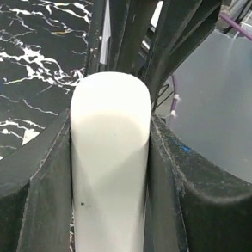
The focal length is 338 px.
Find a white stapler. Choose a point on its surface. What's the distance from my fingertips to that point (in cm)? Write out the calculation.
Where the fingertips would meet: at (110, 119), depth ~ 14.9 cm
White stapler: at (109, 162), depth ~ 11.8 cm
Ahead = object depth - fingertip depth = 11.8 - 14.9 = -3.1 cm
Right of the fingertips ~ 0.0 cm
Down from the fingertips ~ 1.1 cm
Total distance = sqrt(ahead**2 + right**2 + down**2) = sqrt((-3.1)**2 + 0.0**2 + 1.1**2) = 3.3 cm
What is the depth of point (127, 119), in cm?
11.2
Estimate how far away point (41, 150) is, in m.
0.096
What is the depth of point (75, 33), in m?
0.623
